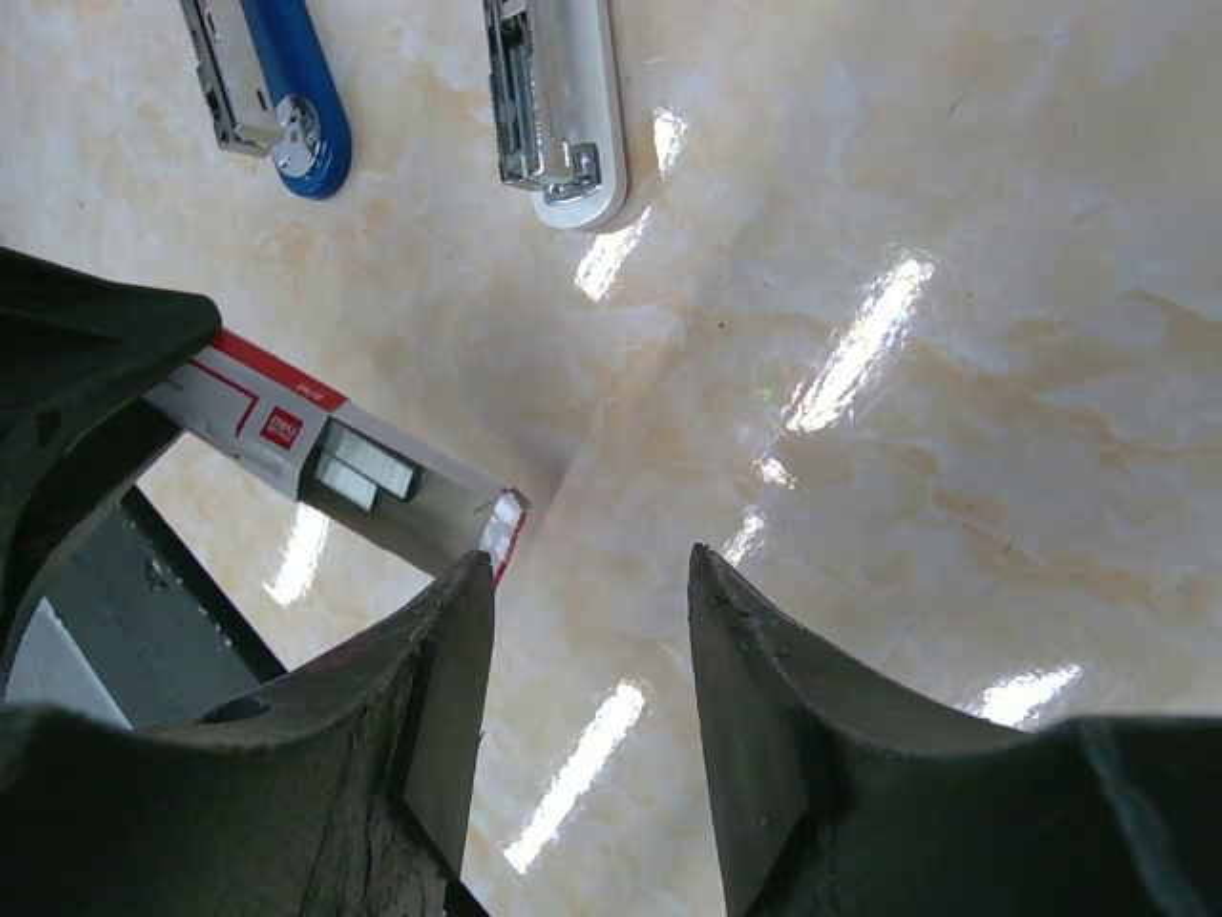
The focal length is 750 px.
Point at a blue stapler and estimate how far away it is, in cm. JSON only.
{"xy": [264, 75], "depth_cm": 26.7}
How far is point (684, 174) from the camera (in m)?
0.20
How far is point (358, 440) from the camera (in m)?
0.22
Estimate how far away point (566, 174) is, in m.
0.20
